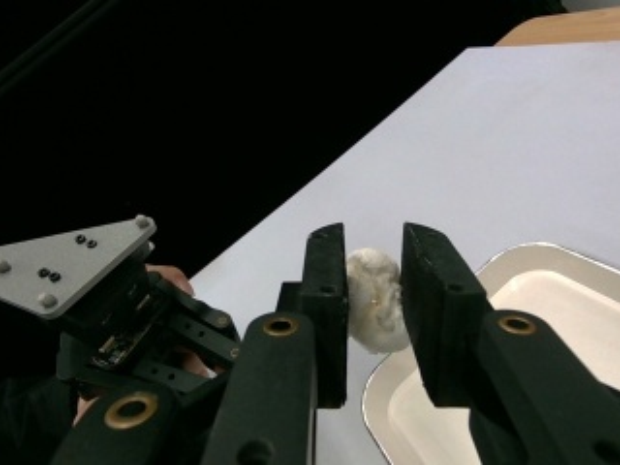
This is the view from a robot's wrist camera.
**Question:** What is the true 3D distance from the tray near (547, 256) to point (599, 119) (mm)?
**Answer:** Roughly 152 millimeters.

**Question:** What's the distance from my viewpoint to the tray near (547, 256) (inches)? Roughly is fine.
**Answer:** The depth is 9 inches.

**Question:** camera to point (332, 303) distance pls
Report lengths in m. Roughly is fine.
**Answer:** Point (332, 303) sits about 0.08 meters away.

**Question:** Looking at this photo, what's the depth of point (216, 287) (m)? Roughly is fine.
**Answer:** Somewhere near 0.50 meters.

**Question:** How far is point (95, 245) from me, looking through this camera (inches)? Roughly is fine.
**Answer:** Point (95, 245) sits about 8 inches away.

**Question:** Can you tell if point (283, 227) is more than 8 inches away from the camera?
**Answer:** Yep.

